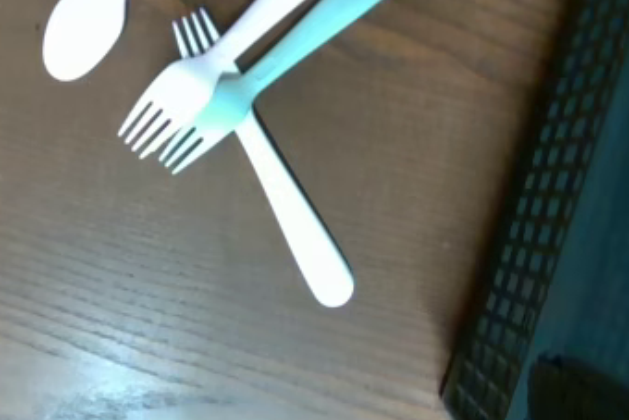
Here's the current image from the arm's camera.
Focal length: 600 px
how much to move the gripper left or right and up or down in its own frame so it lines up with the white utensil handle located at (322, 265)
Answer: right 0.041 meters / down 0.103 meters
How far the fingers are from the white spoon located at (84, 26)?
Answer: 0.239 meters
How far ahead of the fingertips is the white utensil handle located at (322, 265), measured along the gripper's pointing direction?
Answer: 0.183 meters
